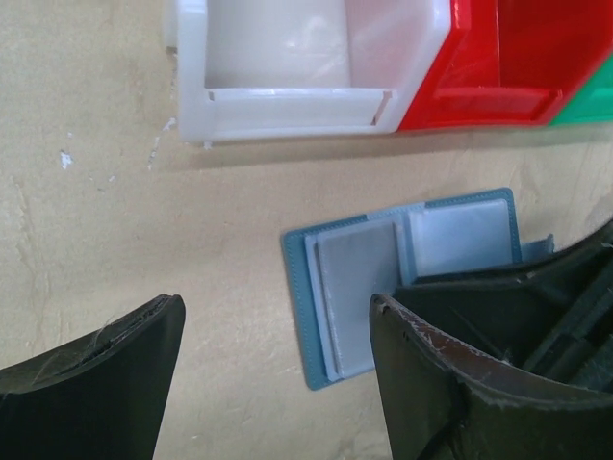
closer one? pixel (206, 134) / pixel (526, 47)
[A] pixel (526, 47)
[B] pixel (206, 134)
B
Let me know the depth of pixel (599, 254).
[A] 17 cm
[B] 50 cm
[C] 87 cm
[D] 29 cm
A
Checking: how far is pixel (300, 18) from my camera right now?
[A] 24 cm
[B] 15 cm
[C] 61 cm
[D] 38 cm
A
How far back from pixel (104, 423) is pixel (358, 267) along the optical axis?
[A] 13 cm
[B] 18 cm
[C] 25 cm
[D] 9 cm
B
